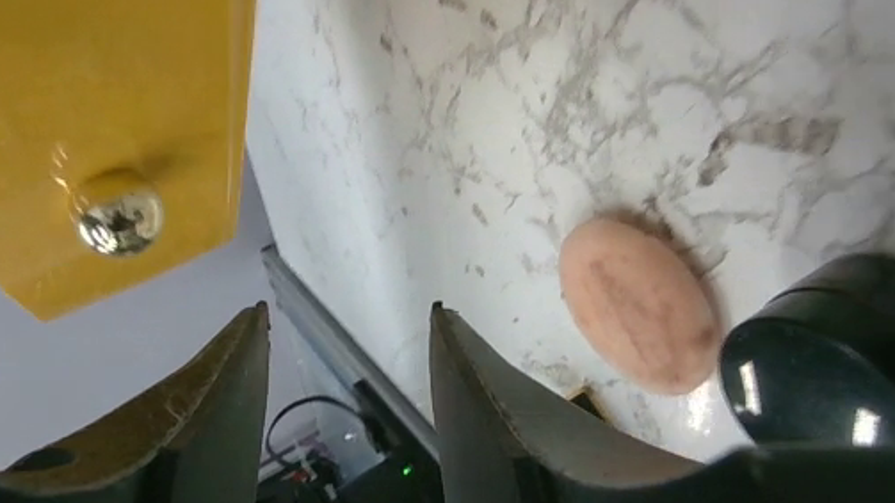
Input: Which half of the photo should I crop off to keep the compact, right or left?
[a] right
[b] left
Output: [b]
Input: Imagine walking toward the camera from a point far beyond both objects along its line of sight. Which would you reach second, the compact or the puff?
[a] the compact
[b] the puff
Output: [a]
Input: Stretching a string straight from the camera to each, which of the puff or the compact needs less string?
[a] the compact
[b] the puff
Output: [a]
